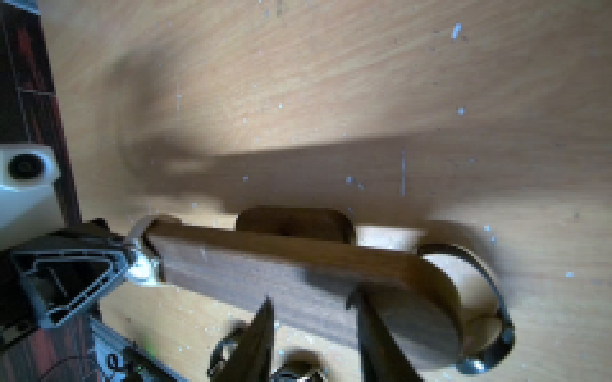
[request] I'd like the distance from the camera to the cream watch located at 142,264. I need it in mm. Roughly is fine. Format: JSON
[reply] {"answer_mm": 170}
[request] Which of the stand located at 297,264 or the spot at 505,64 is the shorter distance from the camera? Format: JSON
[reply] {"answer": "stand located at 297,264"}
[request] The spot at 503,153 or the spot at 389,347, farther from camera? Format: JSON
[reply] {"answer": "spot at 503,153"}
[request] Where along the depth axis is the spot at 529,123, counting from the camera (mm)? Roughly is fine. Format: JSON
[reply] {"answer_mm": 121}
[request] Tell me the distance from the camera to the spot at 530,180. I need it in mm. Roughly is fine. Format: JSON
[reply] {"answer_mm": 124}
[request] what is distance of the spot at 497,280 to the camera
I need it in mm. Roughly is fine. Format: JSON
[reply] {"answer_mm": 138}
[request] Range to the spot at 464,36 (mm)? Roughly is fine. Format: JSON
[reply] {"answer_mm": 129}
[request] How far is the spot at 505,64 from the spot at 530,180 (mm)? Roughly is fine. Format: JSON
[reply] {"answer_mm": 64}
